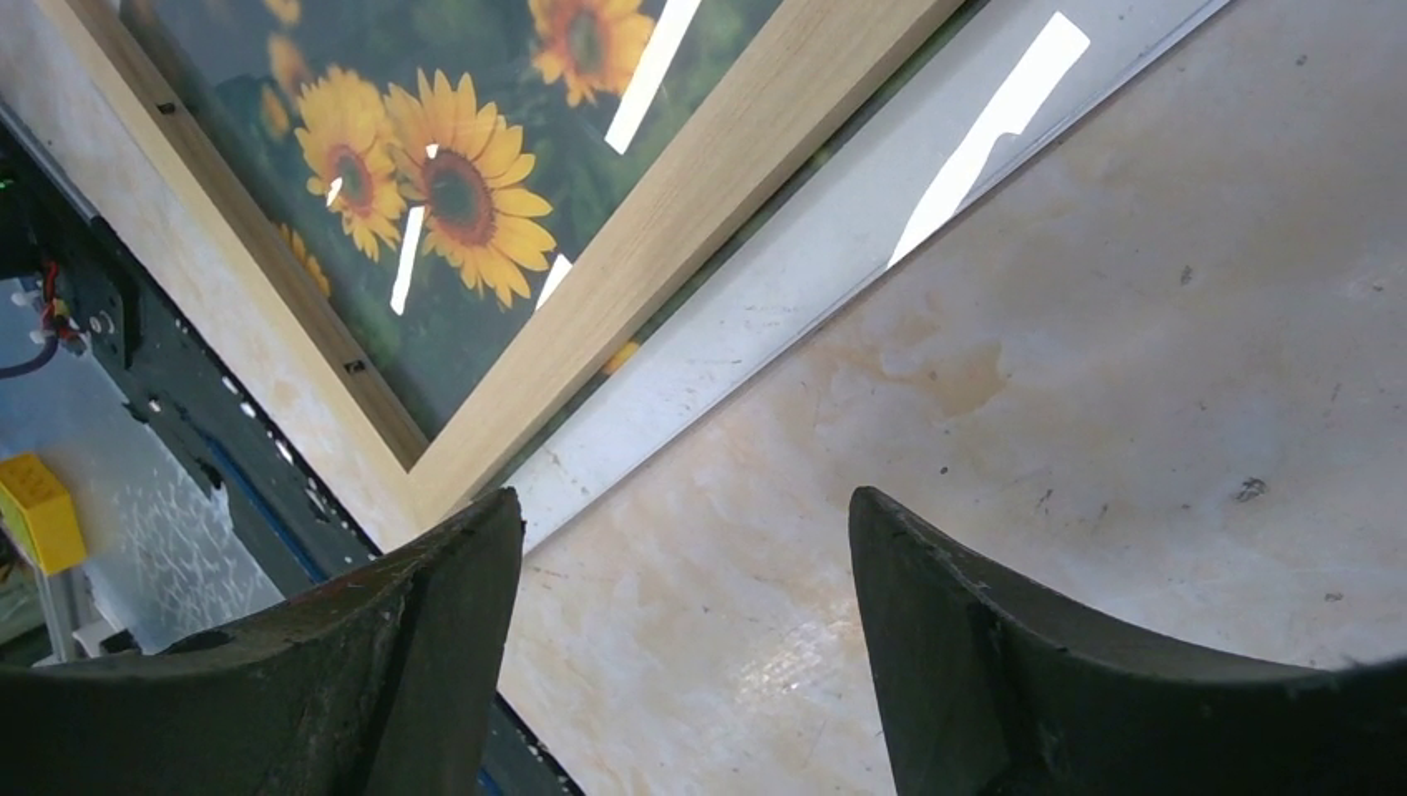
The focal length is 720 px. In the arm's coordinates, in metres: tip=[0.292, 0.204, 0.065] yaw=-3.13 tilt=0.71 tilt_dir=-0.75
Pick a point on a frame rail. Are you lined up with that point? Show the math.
Frame rail: pixel (697, 199)
Going straight down, the gripper lands at: (792, 415)
Gap right in the picture ≈ -0.020 m
Gap up in the picture ≈ 0.055 m
Picture right, in the arm's axes = (cos(yaw), sin(yaw)) = (cos(-3.13), sin(-3.13)) = (-1.000, -0.012)
Picture up, in the arm's axes = (-sin(yaw), cos(yaw)) = (0.012, -1.000)
Move = gap right * picture right + gap up * picture up = -0.020 * (-1.000, -0.012) + 0.055 * (0.012, -1.000) = (0.021, -0.055) m
Target = tip + move = (0.292, 0.204) + (0.021, -0.055) = (0.313, 0.149) m
Length of the move = sqrt(0.021^2 + (-0.055)^2) = 0.059 m
Lined up (within 0.02 m)? 0.059 >= 0.02, so no
